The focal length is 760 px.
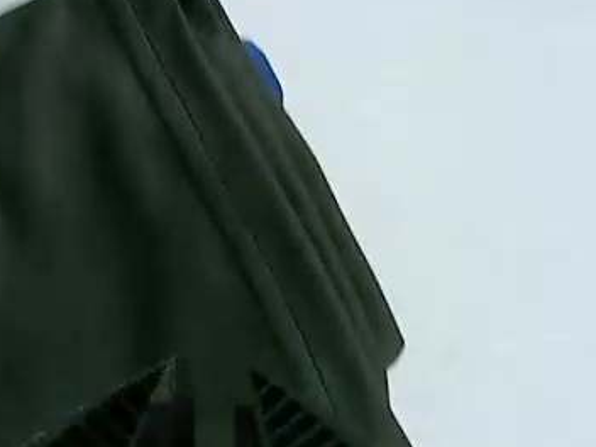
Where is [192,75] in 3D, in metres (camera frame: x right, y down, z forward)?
(-0.033, -0.046, 0.239)

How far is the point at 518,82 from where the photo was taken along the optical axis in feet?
0.937

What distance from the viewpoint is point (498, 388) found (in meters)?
0.254

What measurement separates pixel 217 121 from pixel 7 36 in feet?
0.243

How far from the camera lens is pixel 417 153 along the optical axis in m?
0.271

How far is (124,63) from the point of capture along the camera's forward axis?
0.782ft

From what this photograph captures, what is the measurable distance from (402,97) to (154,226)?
0.344ft

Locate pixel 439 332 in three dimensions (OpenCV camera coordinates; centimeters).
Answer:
(4.7, 3.6, 25.6)

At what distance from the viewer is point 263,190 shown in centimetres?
22.8

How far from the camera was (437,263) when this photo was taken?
10.32 inches

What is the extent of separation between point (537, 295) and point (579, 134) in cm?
6.2

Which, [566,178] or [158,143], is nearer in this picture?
[158,143]

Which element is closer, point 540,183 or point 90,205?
point 90,205

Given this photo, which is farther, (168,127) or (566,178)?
(566,178)

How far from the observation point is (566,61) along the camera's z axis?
29.2cm

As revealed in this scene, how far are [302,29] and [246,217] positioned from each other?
3.33 inches

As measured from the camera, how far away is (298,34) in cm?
27.5

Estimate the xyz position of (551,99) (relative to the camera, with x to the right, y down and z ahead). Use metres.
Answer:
(0.090, -0.044, 0.287)

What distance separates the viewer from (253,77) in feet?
0.824

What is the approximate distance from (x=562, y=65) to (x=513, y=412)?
5.00 inches

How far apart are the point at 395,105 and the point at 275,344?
0.348ft
